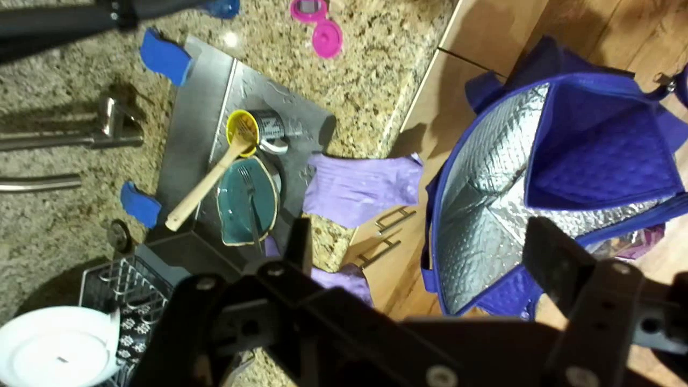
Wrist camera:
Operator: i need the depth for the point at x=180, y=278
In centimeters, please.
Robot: 85.7 centimeters
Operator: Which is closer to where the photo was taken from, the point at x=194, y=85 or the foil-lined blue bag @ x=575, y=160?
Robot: the foil-lined blue bag @ x=575, y=160
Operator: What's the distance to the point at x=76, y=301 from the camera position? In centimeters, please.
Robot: 104.8 centimeters
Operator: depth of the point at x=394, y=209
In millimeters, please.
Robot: 877 millimeters
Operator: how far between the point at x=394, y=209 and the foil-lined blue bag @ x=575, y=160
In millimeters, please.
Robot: 511 millimeters
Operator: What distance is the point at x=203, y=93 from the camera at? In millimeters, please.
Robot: 863 millimeters
